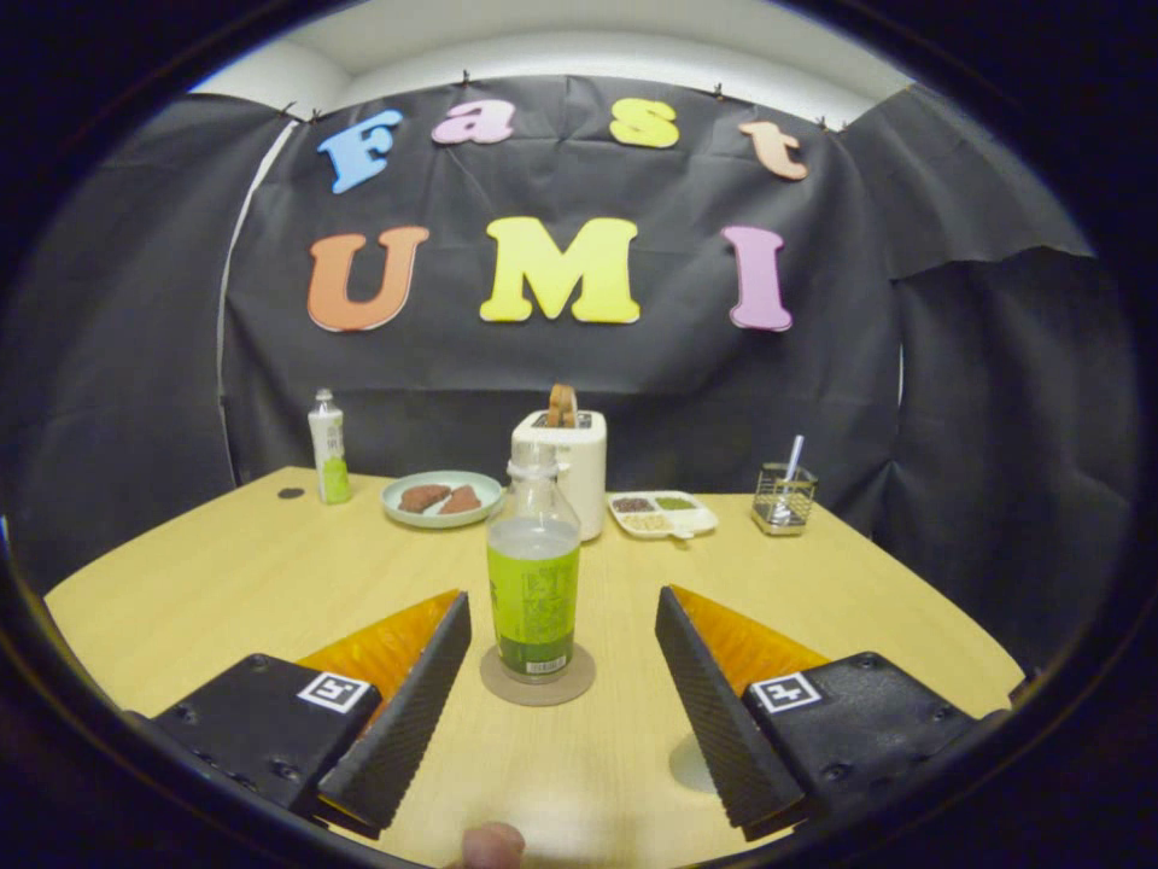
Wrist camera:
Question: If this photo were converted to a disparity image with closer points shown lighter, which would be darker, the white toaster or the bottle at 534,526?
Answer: The white toaster

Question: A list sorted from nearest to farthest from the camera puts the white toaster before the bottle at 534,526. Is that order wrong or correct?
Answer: Wrong

